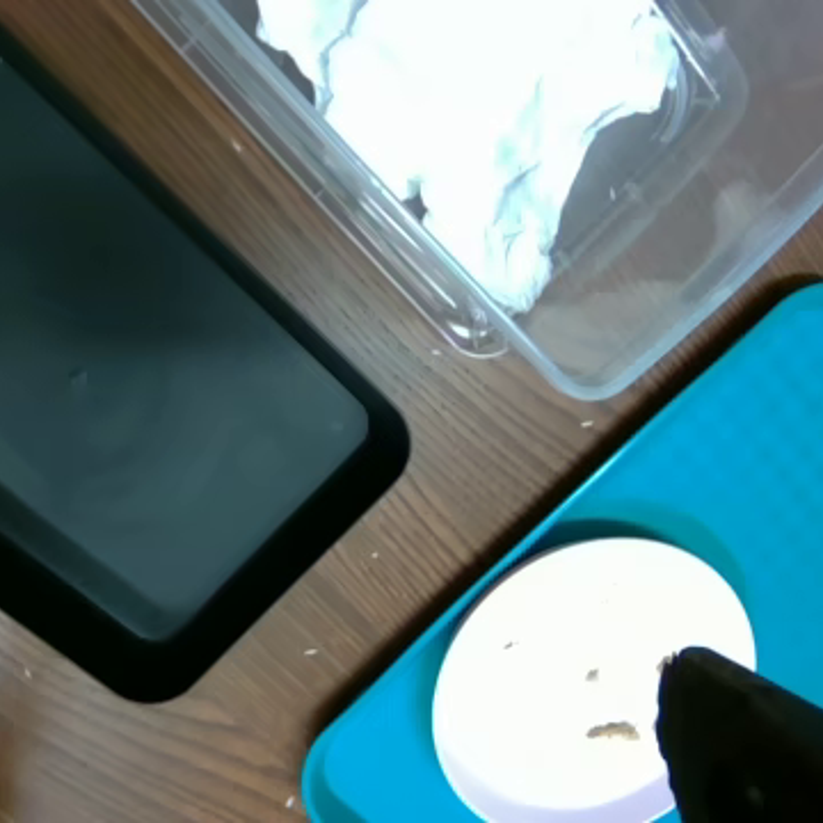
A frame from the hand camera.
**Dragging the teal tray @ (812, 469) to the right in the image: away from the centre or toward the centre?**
Away from the centre

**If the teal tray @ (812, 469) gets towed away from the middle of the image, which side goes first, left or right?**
Right

